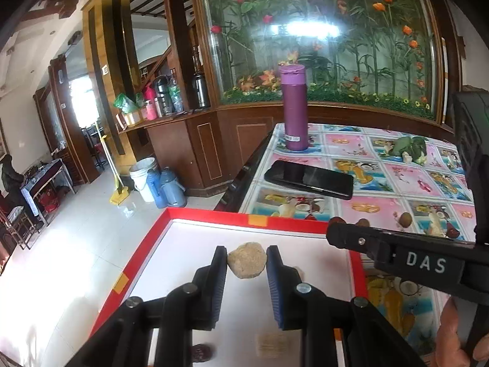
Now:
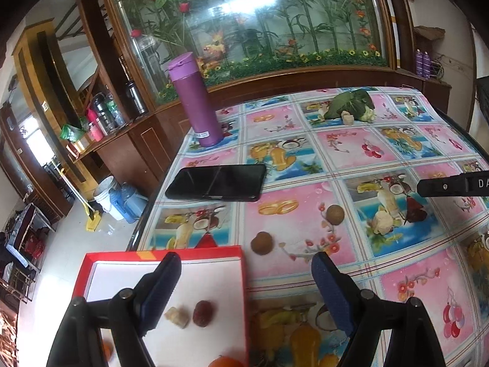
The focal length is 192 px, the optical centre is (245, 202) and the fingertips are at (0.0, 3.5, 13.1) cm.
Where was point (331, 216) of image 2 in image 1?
[403, 221]
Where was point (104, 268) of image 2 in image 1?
[182, 228]
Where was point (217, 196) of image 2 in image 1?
[319, 188]
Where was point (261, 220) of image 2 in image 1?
[355, 213]
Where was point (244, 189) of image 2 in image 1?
[340, 189]
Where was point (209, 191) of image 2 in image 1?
[310, 182]
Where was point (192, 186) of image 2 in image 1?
[293, 175]
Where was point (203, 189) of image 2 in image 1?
[304, 180]
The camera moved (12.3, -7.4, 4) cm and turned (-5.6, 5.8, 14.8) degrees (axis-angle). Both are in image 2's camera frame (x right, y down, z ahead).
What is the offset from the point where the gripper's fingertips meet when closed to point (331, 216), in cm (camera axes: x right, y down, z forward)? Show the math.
Same point in image 1: (403, 221)
Lens distortion: too large to triangulate
Depth by eye: about 20.6 cm
Right of the camera: about 9.9 cm
Down from the camera: about 1.7 cm
Offset = (right, down, depth) - fingertips = (9.9, 1.7, 20.6) - (0.0, 3.5, 13.1) = (9.9, -1.8, 7.5) cm
Between the fingers? no
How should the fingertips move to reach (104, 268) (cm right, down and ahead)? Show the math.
Same point in image 1: (182, 228)
Lens distortion: too large to triangulate
Depth by eye: about 22.8 cm
Right of the camera: about -22.3 cm
Down from the camera: about 10.5 cm
Offset = (right, down, depth) - fingertips = (-22.3, 10.5, 22.8) - (0.0, 3.5, 13.1) = (-22.3, 7.0, 9.7) cm
Between the fingers? no
